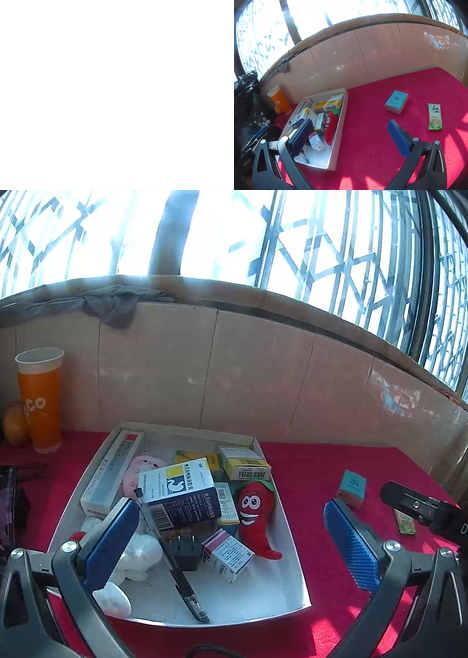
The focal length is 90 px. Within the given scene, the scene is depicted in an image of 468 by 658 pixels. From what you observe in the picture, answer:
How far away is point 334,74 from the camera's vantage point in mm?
393

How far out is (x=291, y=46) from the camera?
1.424ft

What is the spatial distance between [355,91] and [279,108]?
1.513 feet

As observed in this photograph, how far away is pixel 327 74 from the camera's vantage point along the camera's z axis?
0.394m

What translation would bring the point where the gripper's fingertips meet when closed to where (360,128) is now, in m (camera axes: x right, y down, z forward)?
(0.031, 0.058, 0.117)

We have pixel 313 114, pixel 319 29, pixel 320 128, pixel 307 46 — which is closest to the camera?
pixel 320 128

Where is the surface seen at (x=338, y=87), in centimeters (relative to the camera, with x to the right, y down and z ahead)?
(-5.4, -4.0, 43.1)

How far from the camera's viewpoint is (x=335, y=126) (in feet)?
0.812

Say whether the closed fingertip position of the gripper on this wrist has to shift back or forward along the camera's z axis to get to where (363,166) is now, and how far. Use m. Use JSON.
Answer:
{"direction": "forward", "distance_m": 0.027}

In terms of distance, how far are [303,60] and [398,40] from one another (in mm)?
432

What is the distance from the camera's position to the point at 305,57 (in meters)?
0.341

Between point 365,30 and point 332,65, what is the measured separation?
20.3 cm

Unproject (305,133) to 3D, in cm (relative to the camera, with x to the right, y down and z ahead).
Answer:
(-4.9, 4.2, 8.5)

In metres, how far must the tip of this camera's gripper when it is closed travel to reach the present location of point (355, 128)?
0.138

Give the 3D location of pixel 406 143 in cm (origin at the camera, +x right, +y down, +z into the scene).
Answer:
(5.1, 4.3, 6.1)

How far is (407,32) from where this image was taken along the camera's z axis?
0.880 feet

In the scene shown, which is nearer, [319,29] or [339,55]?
[339,55]

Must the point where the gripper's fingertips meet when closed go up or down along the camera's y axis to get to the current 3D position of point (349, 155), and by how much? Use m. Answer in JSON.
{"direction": "down", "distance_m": 0.115}

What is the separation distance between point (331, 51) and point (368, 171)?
16.24 inches

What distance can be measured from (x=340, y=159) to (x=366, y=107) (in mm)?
187

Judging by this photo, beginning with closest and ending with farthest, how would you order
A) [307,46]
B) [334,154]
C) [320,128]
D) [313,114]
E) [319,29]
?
1. [334,154]
2. [320,128]
3. [313,114]
4. [307,46]
5. [319,29]

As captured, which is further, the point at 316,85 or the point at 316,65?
the point at 316,85

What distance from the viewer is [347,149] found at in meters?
0.207

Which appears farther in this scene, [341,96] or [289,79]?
[289,79]

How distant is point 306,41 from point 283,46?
311 mm

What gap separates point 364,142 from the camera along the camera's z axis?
0.686 ft

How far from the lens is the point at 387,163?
0.469 ft
